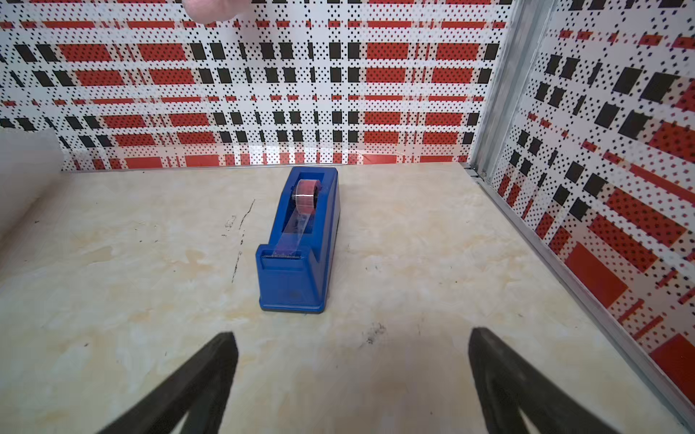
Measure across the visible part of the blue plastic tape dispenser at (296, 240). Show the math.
Physical span ≈ 15.5 cm
Edges: (285, 311), (308, 167)
Span in the image = √((308 - 285)² + (311 - 167)²) = 146 px
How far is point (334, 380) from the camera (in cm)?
18.9
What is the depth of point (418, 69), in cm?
41.4
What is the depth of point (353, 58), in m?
0.403
